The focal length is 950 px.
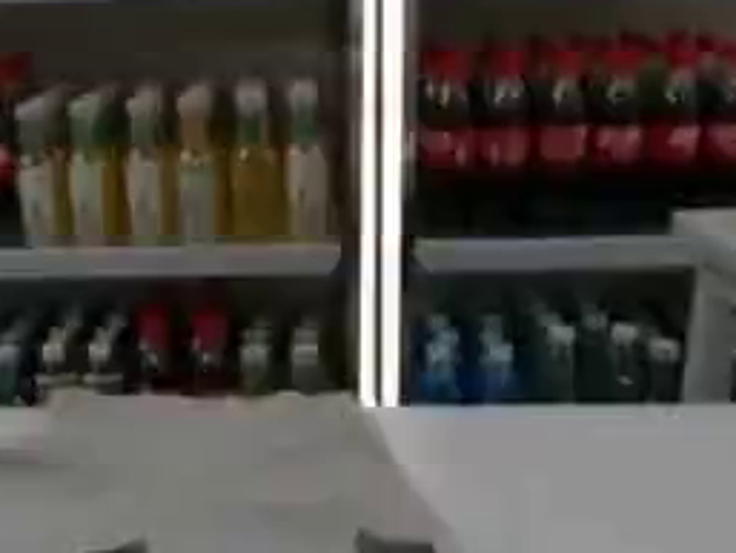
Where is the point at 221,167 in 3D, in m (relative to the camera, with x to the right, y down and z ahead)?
(-0.198, -0.144, 1.269)

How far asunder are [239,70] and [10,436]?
116.7cm

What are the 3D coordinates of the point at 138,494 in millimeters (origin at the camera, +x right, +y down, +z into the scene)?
(-108, 102, 431)

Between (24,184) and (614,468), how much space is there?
0.995 meters

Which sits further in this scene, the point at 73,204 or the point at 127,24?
the point at 127,24

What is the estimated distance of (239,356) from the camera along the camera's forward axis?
1.321 metres

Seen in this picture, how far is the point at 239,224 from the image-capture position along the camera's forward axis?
128.3cm

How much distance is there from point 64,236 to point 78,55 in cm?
41.2

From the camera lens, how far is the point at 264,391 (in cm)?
130.6

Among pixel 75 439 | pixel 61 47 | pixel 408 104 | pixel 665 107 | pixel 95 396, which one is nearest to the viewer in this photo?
pixel 75 439

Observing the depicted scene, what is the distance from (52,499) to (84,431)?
8.3cm

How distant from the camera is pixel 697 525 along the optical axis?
41.9 cm

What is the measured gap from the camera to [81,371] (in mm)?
1298

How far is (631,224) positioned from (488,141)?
8.41 inches

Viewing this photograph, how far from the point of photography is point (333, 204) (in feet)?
4.202

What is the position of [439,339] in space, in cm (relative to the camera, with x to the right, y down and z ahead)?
(9.6, 9.1, 136.6)

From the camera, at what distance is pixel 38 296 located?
4.861ft

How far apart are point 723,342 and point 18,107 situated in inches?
36.96

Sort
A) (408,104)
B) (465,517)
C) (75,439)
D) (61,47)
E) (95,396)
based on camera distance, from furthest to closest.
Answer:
(61,47), (408,104), (95,396), (75,439), (465,517)

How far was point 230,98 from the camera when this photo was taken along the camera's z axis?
130.0 centimetres

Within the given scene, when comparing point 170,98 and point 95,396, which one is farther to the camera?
point 170,98

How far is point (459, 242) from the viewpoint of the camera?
1.243 m

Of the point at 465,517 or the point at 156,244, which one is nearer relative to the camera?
the point at 465,517
